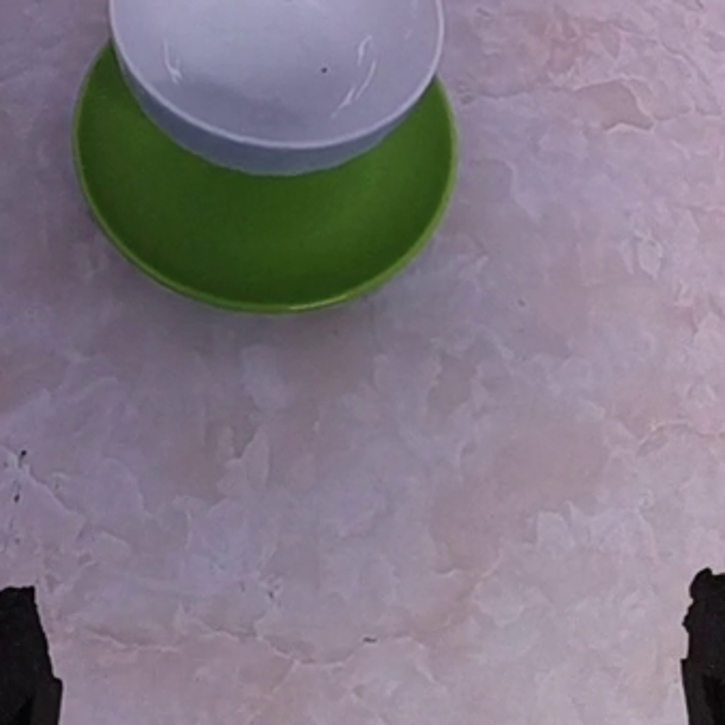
To point my fingers straight at the white bowl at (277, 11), up or down in my image?
up
Determine whether the green plate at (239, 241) is positioned to the right of the gripper in the frame. True or false?
false
In which lateral direction, left or right, does the white bowl sit relative to the gripper?
left
How far in front of the tool tip does the white bowl sit along the tool axis, ignoring sideways offset? [cm] Number only.
24.2
Given the gripper's current pointing direction, how far ahead of the fingertips is the green plate? [cm] Number only.
19.5
